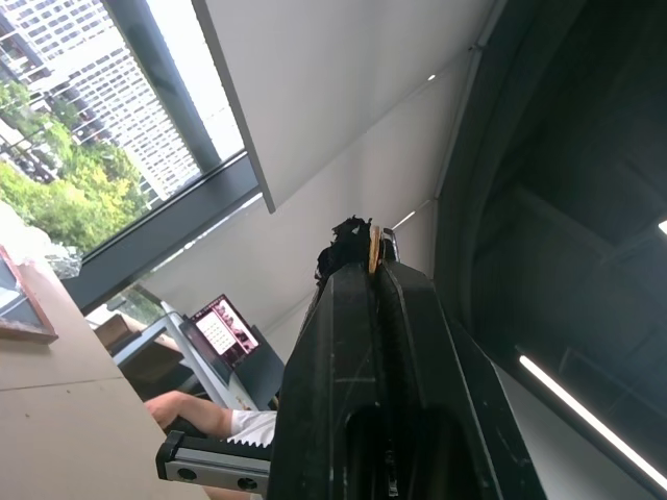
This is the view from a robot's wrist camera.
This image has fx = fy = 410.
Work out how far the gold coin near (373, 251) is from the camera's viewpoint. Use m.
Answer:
Maybe 0.099 metres.
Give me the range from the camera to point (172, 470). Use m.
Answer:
Roughly 0.117 metres from the viewpoint.
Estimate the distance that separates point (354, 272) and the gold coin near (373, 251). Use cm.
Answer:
Close to 1.5 centimetres.
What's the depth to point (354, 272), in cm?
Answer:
Depth: 8.6 centimetres.
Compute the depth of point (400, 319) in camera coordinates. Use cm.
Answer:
Somewhere near 7.1 centimetres.
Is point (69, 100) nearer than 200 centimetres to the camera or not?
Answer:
Yes.
